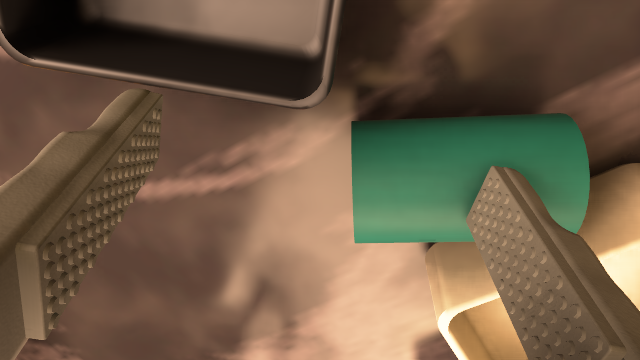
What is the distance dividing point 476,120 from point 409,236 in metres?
0.047

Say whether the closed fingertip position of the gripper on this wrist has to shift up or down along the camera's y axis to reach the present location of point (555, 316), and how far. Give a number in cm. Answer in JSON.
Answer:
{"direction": "down", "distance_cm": 3.5}

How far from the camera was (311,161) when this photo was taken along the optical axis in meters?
0.201

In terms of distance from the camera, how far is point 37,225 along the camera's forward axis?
0.258 feet

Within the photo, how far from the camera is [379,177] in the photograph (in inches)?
6.12

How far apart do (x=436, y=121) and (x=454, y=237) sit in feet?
0.135

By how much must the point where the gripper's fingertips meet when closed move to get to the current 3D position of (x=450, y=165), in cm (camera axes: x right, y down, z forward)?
(4.1, 0.1, 0.8)

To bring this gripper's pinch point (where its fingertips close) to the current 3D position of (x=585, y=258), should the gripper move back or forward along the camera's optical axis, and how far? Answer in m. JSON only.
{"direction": "back", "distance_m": 0.037}

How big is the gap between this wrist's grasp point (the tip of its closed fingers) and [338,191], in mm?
63

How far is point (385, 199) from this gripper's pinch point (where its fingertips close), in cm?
2.5

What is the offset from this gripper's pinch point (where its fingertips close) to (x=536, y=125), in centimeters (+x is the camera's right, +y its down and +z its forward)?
(7.1, -1.2, 1.2)

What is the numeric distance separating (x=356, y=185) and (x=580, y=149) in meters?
0.072

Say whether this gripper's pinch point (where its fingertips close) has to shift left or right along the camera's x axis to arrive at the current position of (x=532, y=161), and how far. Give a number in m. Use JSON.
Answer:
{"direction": "right", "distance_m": 0.066}

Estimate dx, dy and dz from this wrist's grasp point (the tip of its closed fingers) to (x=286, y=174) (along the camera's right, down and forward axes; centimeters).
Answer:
(-1.6, 0.4, 5.9)

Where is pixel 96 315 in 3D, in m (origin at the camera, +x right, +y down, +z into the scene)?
(-0.121, 0.074, 0.256)

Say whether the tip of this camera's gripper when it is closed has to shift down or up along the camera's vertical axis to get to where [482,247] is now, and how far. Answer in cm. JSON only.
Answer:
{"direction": "down", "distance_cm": 2.6}

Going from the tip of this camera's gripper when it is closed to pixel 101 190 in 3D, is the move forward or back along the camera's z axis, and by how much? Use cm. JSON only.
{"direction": "back", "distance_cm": 5.0}

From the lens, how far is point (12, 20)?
0.139 m

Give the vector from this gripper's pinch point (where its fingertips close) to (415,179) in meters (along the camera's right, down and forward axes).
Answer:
(0.029, 0.006, 0.008)

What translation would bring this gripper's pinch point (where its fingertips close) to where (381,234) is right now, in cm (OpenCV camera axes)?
(2.0, 2.5, 1.8)
